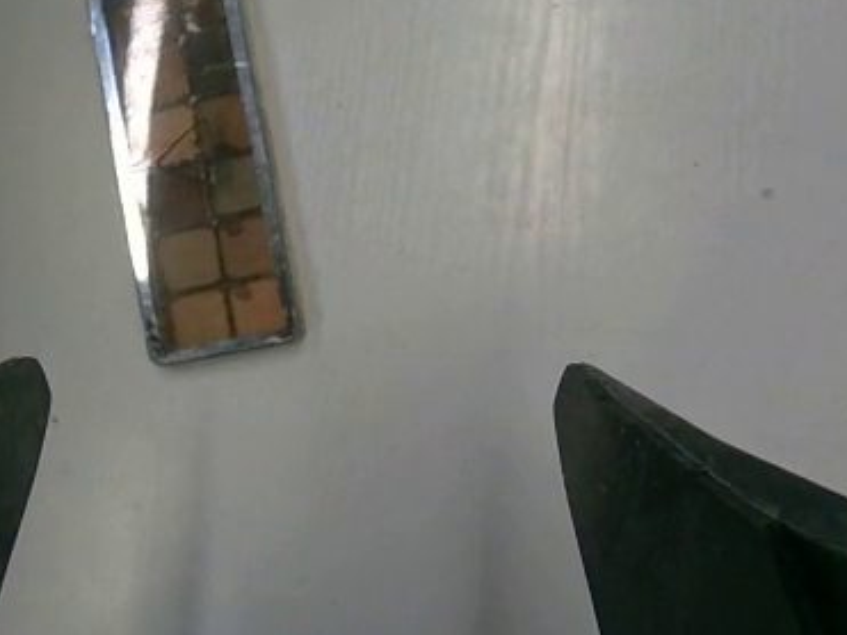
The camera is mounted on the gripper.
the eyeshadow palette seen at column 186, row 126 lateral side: left
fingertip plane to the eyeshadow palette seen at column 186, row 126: 15 cm
